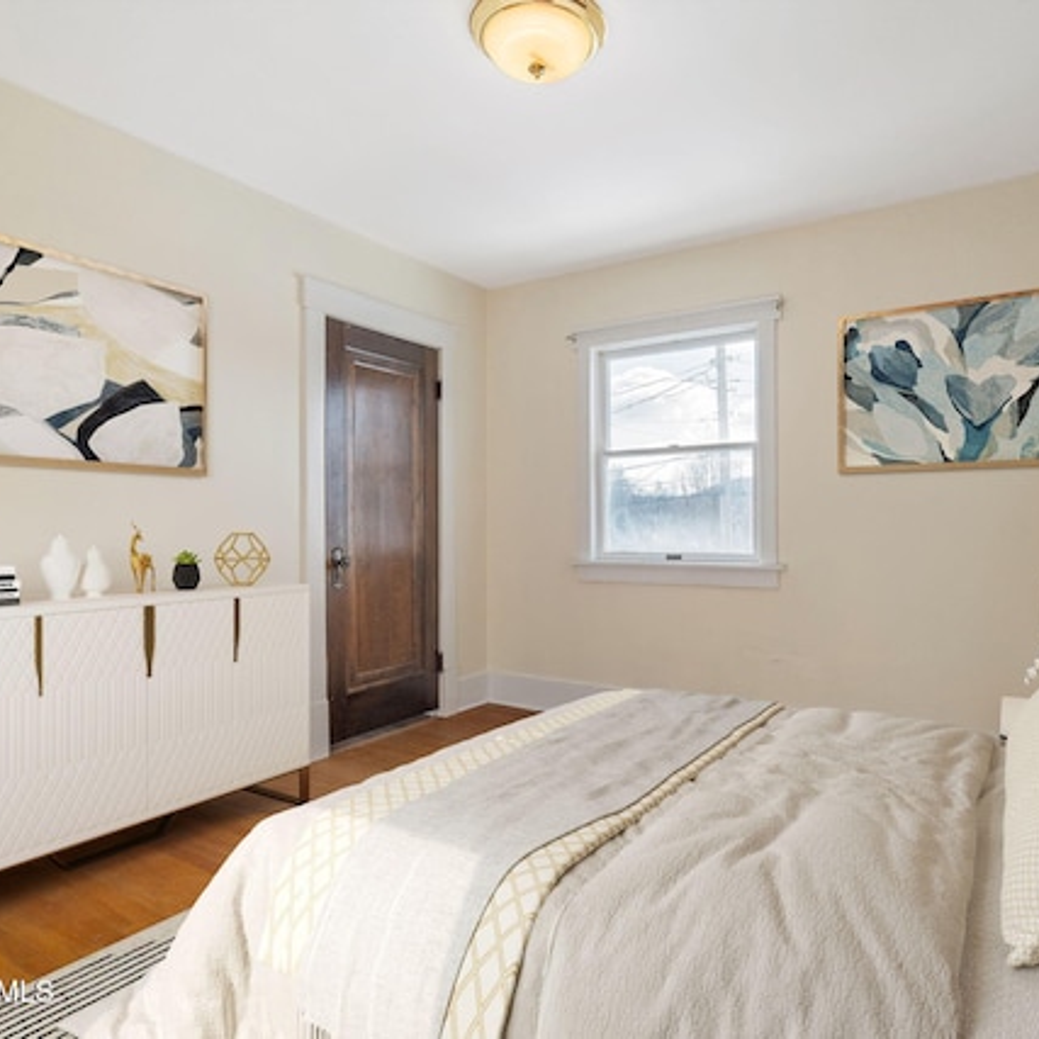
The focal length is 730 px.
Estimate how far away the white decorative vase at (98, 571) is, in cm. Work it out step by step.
Opposite edges: (95, 545), (95, 598)
True size ~ 19.1 cm
Size in pixels = 598 - 545 = 53 px
Depth = focal length * true size / size in pixels = 730 * 19.1 / 53 = 263.1 cm
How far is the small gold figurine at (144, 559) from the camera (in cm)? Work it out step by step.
Opposite edges: (134, 525), (146, 592)
True size ~ 26.7 cm
Size in pixels = sqrt((146 - 134)**2 + (592 - 525)**2) = 68 px
Depth = focal length * true size / size in pixels = 730 * 26.7 / 68 = 286.6 cm
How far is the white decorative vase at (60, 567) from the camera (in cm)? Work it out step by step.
Opposite edges: (52, 539), (71, 598)
True size ~ 21.4 cm
Size in pixels = sqrt((71 - 52)**2 + (598 - 539)**2) = 62 px
Depth = focal length * true size / size in pixels = 730 * 21.4 / 62 = 252.0 cm
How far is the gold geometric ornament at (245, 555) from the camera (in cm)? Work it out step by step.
Opposite edges: (213, 558), (271, 558)
True size ~ 25.7 cm
Size in pixels = 271 - 213 = 58 px
Depth = focal length * true size / size in pixels = 730 * 25.7 / 58 = 323.5 cm
